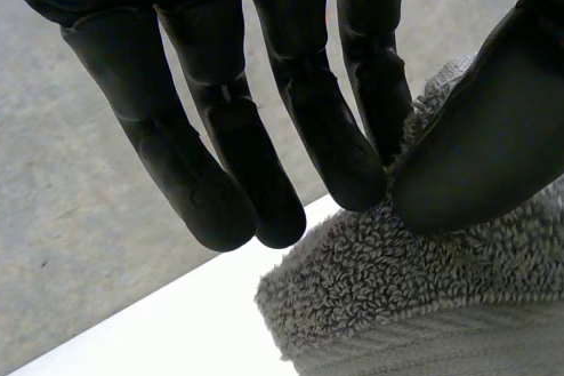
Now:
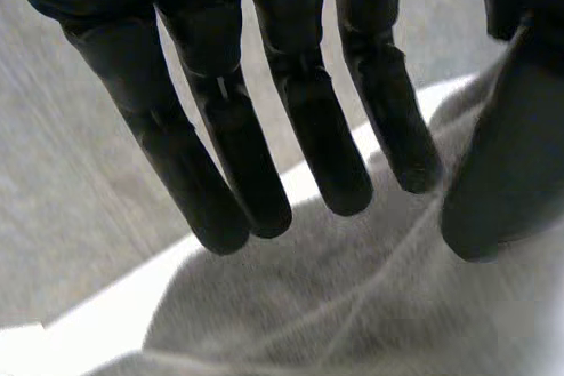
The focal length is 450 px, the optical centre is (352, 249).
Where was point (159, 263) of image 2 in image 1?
[236, 255]
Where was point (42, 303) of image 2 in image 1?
[125, 284]
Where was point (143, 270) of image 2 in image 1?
[220, 261]
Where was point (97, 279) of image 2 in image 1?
[176, 266]
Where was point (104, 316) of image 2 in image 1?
[184, 304]
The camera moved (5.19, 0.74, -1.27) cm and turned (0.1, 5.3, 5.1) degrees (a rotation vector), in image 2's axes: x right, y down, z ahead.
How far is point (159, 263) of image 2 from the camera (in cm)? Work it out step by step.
Match in image 1: (236, 255)
Lens distortion: small
Corrected for the turn = (236, 255) rotated by (-0.1, -5.3, -5.1) degrees = (192, 268)
Parallax in x = 192 - 159 = 33 px
Pixels from centre = 192 - 352 = -160 px
Depth = (focal length × move right - pixels from centre × move ahead) / parallax = (450 × 5.19 - (-160) × (-1.27)) / 33 = (2335.5 - 203.2) / 33 = 2132.3 / 33 = 64.6 cm
